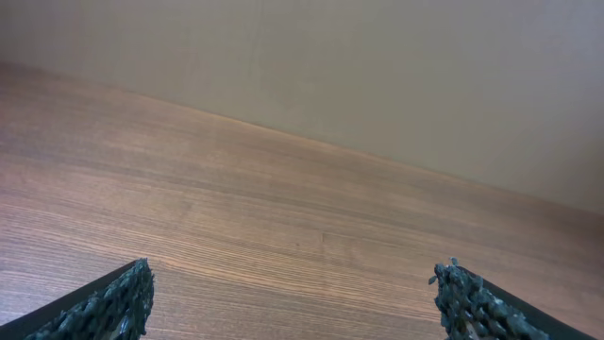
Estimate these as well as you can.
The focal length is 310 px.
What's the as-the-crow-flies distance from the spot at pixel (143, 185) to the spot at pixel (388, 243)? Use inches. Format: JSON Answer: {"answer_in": 12.5}
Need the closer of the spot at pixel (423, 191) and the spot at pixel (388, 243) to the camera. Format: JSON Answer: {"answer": "spot at pixel (388, 243)"}
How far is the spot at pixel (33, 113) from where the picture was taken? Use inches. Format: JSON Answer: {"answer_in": 17.0}
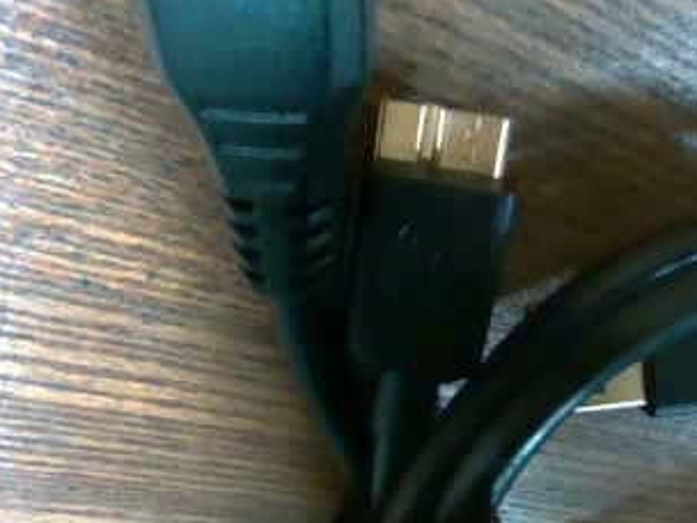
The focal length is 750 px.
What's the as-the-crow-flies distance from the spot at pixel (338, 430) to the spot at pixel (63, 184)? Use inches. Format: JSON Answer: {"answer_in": 1.5}
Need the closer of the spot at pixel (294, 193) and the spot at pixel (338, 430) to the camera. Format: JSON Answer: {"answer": "spot at pixel (294, 193)"}
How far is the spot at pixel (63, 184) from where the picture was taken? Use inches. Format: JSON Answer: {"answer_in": 2.7}
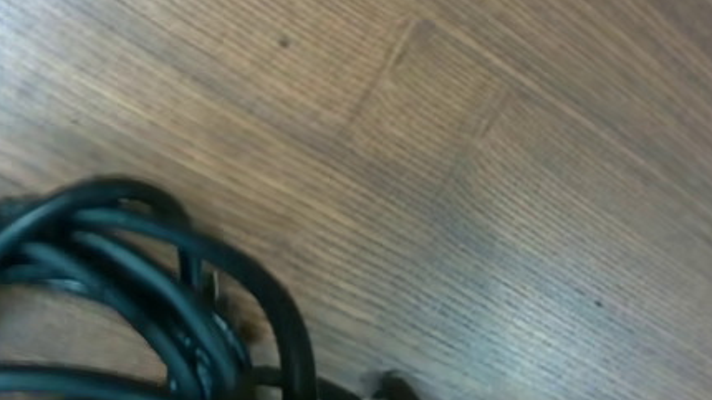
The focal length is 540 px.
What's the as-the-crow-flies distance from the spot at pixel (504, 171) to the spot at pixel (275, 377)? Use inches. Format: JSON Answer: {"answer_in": 3.8}
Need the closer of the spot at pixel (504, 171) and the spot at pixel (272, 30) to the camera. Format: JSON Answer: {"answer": "spot at pixel (272, 30)"}
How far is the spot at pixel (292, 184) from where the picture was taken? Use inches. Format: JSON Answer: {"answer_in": 6.0}
